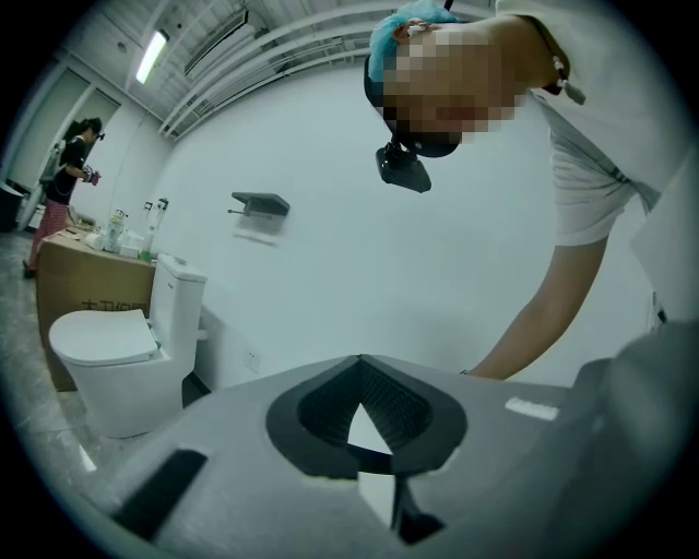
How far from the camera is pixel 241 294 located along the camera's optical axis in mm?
631

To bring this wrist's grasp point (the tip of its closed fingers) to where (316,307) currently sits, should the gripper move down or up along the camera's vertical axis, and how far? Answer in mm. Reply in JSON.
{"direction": "down", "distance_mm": 56}

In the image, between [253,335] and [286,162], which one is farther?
[286,162]

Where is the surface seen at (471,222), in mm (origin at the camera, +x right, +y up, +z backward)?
(392, 177, -469)

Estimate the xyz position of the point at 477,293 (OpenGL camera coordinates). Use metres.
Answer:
(0.381, -0.056, -0.435)

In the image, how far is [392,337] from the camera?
0.476m

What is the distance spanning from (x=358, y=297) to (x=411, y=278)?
17.3 centimetres

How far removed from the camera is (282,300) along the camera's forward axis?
22.78 inches

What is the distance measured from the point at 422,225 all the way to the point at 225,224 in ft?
3.086

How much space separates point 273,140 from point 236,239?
2.116 feet

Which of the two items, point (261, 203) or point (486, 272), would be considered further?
point (261, 203)

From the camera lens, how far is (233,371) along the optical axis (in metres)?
0.593

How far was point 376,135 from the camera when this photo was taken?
1.976 feet

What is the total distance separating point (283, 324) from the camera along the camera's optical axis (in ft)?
1.849

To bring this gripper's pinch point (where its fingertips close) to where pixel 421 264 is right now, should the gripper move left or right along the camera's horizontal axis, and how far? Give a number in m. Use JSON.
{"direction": "right", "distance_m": 0.200}

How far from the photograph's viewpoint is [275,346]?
22.01 inches

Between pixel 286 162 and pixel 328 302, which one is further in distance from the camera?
pixel 286 162

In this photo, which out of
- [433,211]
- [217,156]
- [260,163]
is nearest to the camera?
[433,211]

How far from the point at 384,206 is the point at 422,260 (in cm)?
22.4

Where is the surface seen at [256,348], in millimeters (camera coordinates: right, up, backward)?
(-394, -299, -578)

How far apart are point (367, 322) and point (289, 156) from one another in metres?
0.851

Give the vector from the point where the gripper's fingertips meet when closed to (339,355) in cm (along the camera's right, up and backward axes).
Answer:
(-5.5, -20.8, -39.3)

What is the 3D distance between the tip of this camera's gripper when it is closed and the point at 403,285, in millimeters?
409

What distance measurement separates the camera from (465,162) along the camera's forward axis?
0.498 meters

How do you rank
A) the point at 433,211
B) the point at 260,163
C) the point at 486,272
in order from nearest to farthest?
the point at 486,272, the point at 433,211, the point at 260,163

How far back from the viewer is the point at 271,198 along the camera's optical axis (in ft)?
1.832

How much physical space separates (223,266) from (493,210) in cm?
116.6
